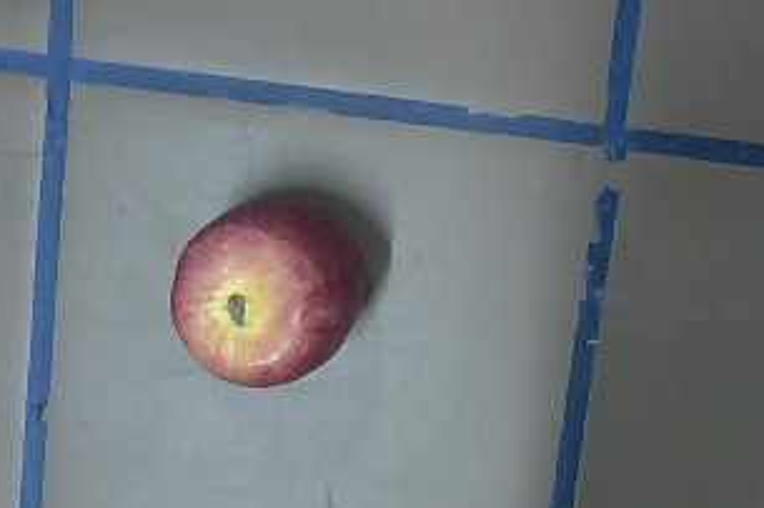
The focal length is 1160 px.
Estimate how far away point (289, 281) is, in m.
0.450
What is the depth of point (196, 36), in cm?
49.3
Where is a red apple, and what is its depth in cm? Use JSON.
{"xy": [271, 279], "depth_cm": 45.0}
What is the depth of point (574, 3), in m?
0.485
